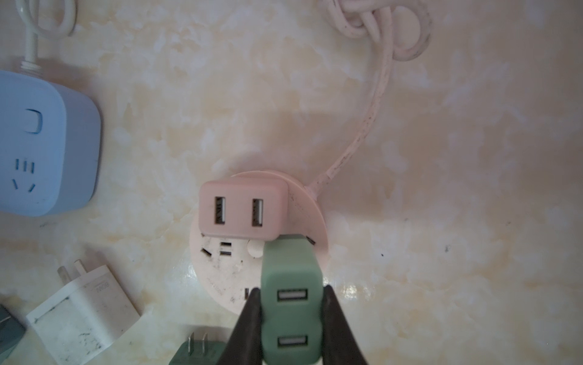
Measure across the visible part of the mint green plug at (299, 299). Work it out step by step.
True size ≈ 2.3 cm
Edge pixels: (260, 299), (322, 299)
Size in the image = 322 − 260 = 62 px
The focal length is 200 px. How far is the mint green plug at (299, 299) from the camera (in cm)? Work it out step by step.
Depth = focal length × true size ÷ size in the image = 200 × 2.3 ÷ 62 = 7.4 cm
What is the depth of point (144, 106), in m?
0.173
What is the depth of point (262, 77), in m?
0.165
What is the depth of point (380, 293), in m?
0.170
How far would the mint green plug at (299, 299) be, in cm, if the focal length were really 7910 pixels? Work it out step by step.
Depth = focal length × true size ÷ size in the image = 7910 × 2.3 ÷ 62 = 293.4 cm
